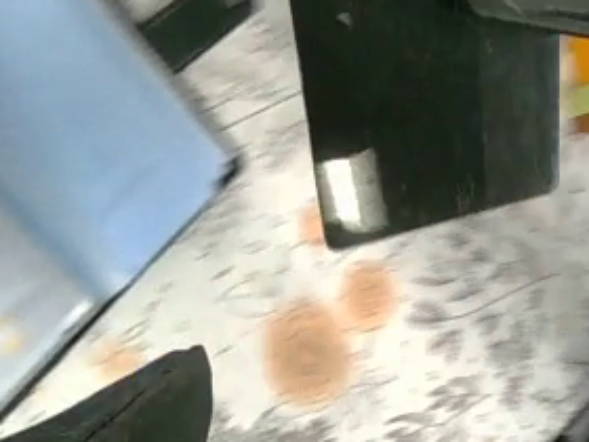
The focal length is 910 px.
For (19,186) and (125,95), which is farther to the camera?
(125,95)

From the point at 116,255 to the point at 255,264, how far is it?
6.4cm

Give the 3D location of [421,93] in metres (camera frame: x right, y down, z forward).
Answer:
(0.025, -0.025, 0.174)

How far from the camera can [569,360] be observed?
465 mm

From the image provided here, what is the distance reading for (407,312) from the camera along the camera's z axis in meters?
0.399

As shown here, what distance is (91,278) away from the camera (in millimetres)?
303

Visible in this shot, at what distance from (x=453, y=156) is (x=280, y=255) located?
188 millimetres

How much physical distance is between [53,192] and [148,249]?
0.035 metres

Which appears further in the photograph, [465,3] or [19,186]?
[19,186]

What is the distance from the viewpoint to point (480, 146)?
0.596 feet

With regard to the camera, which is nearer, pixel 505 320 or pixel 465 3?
pixel 465 3

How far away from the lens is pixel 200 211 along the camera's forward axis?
333 mm

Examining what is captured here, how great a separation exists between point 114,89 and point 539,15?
187mm

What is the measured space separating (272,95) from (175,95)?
5.1 centimetres

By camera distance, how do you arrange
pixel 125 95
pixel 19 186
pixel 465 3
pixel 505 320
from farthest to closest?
1. pixel 505 320
2. pixel 125 95
3. pixel 19 186
4. pixel 465 3

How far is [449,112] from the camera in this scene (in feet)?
0.582

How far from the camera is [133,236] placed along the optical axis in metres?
0.312

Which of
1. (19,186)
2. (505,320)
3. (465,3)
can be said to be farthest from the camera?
(505,320)

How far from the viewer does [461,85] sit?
17.6cm

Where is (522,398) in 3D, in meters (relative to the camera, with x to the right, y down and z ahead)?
(0.114, 0.088, 0.436)

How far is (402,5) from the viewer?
0.167m

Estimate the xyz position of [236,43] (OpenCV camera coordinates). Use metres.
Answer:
(-0.021, -0.070, 0.373)

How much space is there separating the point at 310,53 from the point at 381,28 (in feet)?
0.046
